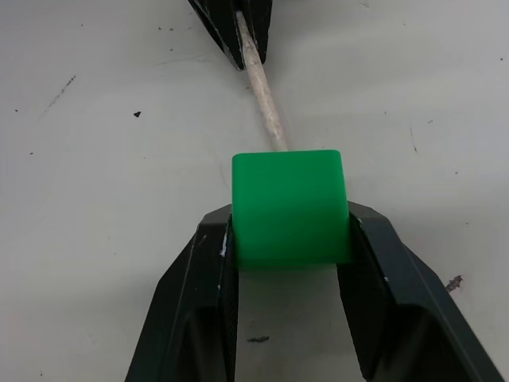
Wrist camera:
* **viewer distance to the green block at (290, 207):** 3 inches
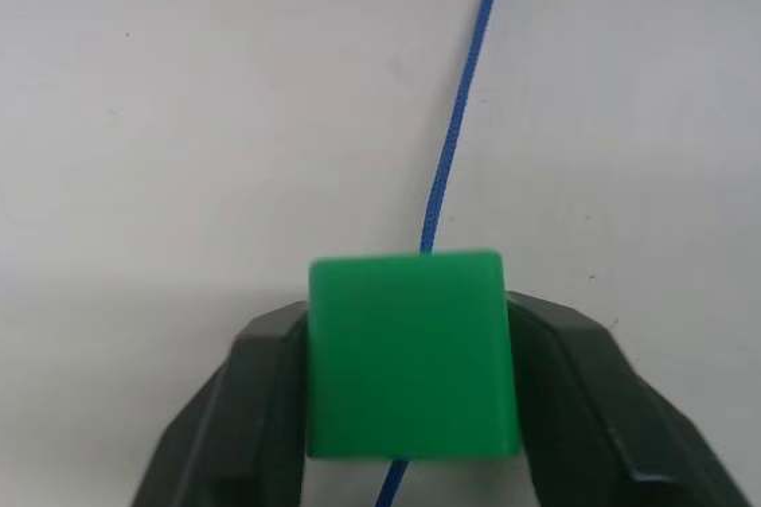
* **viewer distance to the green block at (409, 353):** 3 inches
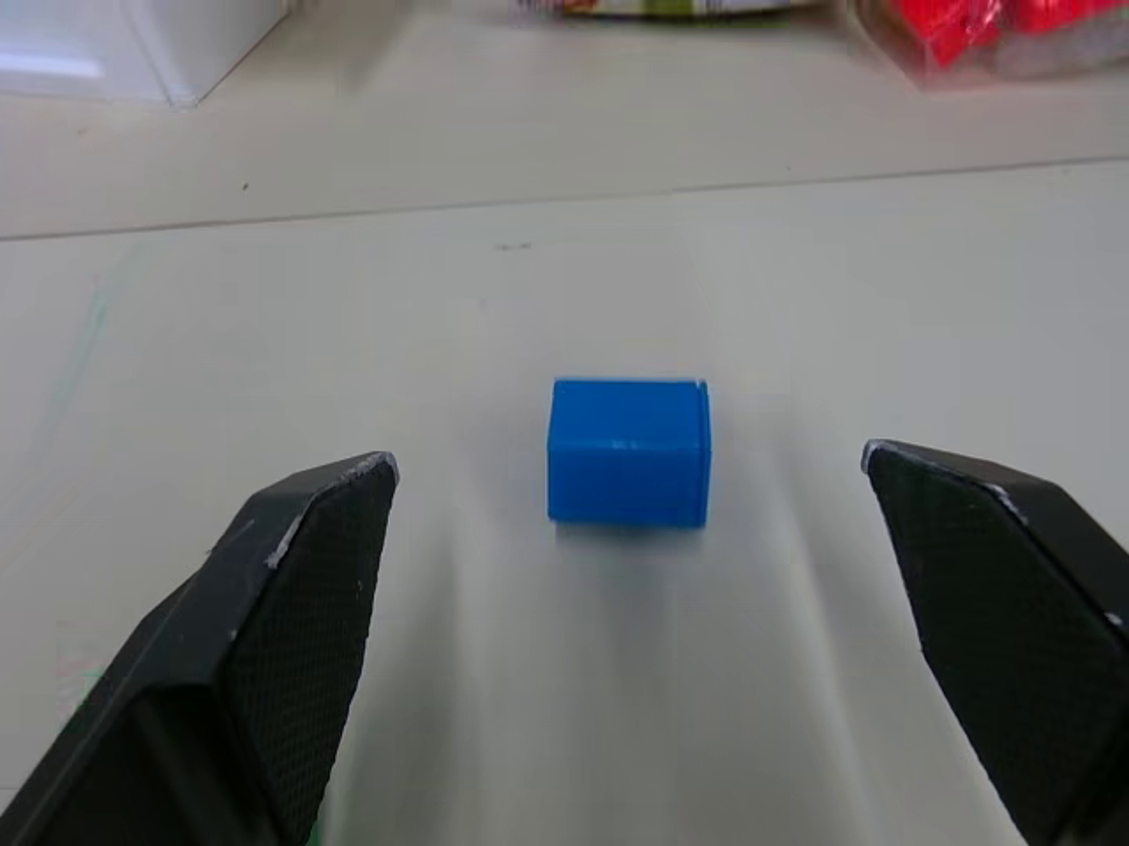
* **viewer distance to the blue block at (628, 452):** 5 inches
